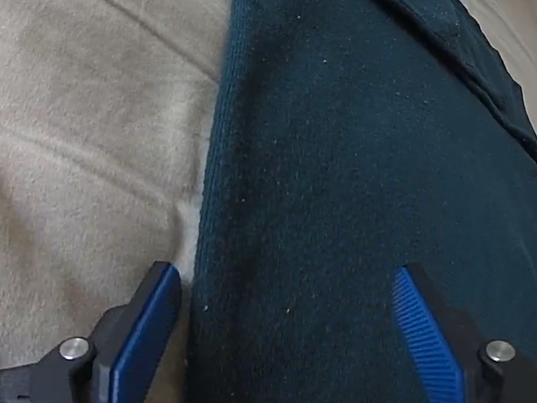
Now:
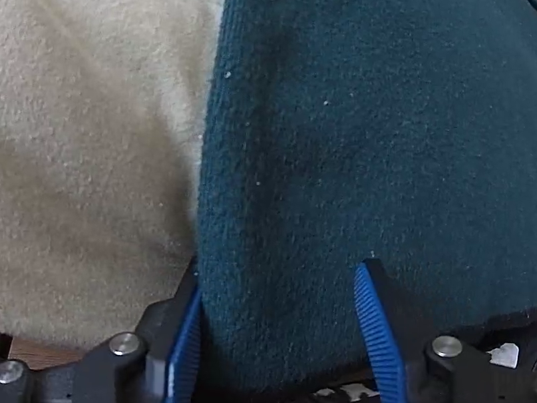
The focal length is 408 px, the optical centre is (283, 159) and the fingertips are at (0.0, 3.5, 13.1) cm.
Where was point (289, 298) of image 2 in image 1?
out of view
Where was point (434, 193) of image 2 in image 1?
[391, 365]
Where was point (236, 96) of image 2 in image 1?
[213, 326]
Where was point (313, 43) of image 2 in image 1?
[280, 252]
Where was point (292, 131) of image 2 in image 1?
[258, 343]
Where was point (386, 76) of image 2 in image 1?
[349, 268]
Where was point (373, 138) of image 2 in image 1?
[333, 331]
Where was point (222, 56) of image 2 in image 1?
[198, 291]
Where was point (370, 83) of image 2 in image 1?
[333, 279]
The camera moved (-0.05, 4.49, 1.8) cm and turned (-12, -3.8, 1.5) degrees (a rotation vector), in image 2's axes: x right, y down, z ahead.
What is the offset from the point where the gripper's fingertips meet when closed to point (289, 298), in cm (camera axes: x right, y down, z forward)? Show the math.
In image 1: out of view, so can't triangulate
Depth ≈ 11.3 cm
Right of the camera ≈ 0.2 cm
Down from the camera ≈ 4.0 cm
Offset = (right, down, depth) − fingertips = (0.2, 4.0, 11.3) − (0.0, 3.5, 13.1) = (0.2, 0.5, -1.8) cm
Between the fingers? yes
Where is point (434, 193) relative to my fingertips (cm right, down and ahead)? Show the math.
In image 1: (391, 365)
Lens distortion: too large to triangulate
Depth ≈ 17.0 cm
Right of the camera ≈ 6.6 cm
Down from the camera ≈ 1.5 cm
Offset = (right, down, depth) − fingertips = (6.6, 1.5, 17.0) − (0.0, 3.5, 13.1) = (6.6, -2.0, 3.9) cm
Between the fingers? no
